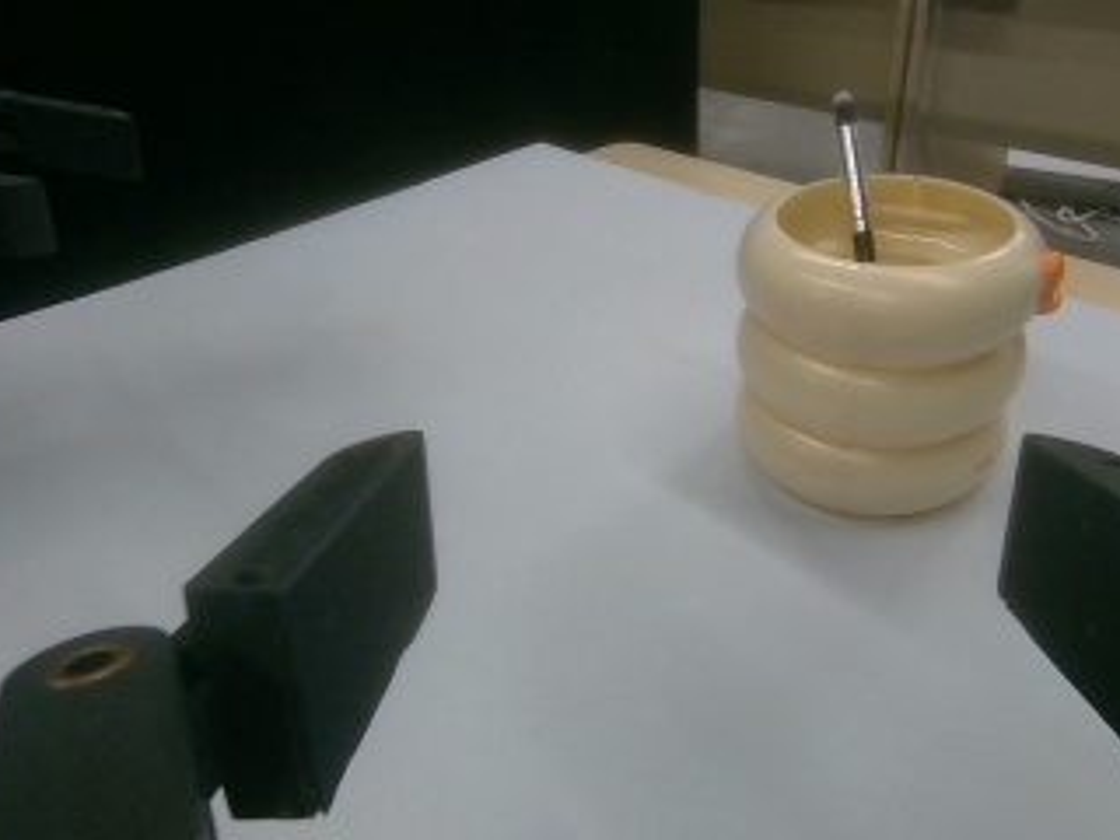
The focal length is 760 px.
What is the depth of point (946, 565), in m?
0.259
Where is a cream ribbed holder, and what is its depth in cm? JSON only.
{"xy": [876, 341], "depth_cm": 22.7}
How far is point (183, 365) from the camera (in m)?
0.396
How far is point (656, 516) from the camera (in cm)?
28.6
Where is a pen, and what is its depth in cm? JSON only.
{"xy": [862, 201], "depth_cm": 27.4}
